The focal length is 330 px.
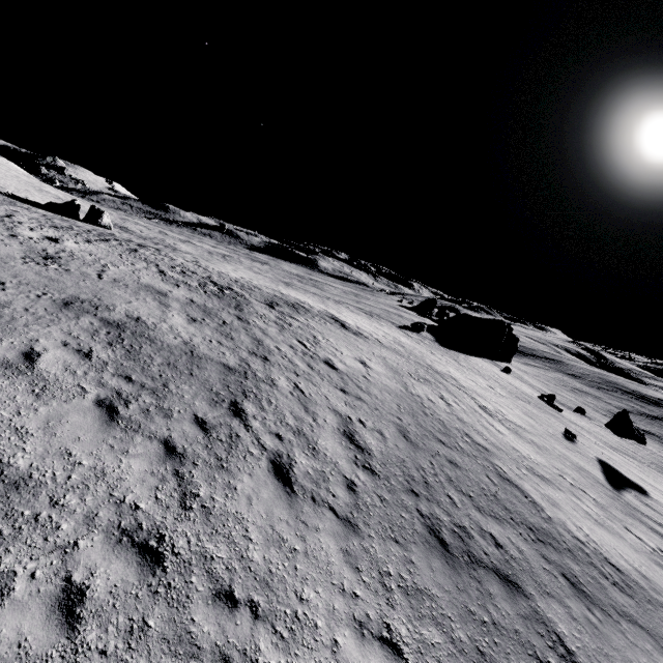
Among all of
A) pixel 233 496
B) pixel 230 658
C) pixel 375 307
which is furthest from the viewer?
pixel 375 307

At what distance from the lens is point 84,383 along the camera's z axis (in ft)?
25.2

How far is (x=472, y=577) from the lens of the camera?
751 centimetres

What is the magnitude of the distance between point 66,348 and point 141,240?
36.1 metres

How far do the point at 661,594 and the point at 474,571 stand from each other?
7465 millimetres

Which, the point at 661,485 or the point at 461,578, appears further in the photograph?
the point at 661,485

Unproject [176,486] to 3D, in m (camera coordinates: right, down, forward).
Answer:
(-2.96, 2.96, 6.34)

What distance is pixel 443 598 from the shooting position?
6754 millimetres

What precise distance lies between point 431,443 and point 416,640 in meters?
7.06

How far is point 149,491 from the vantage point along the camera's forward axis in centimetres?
598

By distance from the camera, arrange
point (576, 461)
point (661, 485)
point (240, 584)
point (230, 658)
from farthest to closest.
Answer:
point (661, 485)
point (576, 461)
point (240, 584)
point (230, 658)

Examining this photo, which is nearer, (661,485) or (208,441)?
(208,441)

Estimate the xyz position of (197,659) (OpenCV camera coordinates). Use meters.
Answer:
(-1.72, 4.20, 4.25)

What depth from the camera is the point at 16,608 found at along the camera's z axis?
155 inches

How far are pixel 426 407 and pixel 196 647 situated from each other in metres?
13.0

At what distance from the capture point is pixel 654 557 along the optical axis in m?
12.1

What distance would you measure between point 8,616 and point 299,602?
3775 millimetres

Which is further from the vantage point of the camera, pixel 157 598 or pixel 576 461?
pixel 576 461

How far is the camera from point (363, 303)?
6094 centimetres

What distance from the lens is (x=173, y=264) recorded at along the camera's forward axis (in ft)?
78.7

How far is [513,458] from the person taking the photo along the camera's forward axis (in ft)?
48.4

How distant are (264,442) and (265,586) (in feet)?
11.1

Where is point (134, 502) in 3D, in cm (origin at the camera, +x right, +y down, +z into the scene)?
(-337, 293, 566)
